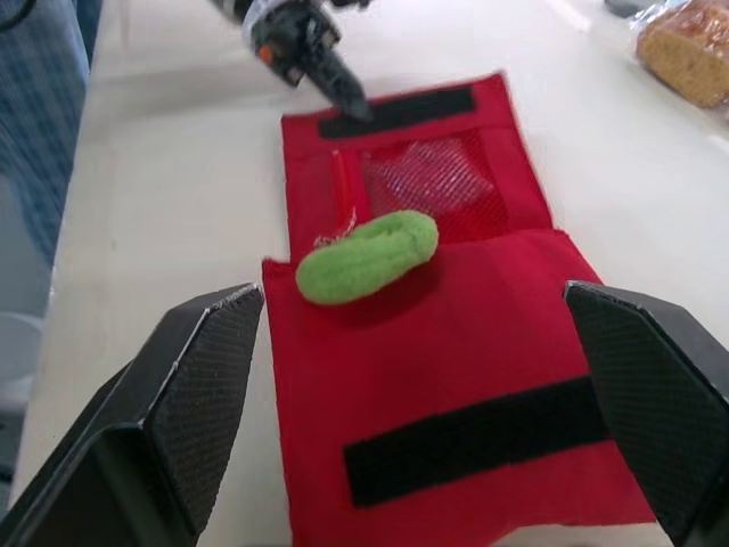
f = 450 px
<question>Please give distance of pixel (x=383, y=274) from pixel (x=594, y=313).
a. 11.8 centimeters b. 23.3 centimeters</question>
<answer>a</answer>
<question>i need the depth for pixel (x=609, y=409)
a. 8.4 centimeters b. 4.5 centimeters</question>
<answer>a</answer>
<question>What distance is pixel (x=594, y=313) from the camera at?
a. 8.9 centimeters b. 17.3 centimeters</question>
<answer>a</answer>
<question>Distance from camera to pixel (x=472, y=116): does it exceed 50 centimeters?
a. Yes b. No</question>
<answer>b</answer>
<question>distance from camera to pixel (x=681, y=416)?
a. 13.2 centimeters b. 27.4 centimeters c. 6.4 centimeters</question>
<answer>c</answer>
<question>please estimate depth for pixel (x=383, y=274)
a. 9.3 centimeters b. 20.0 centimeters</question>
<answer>b</answer>
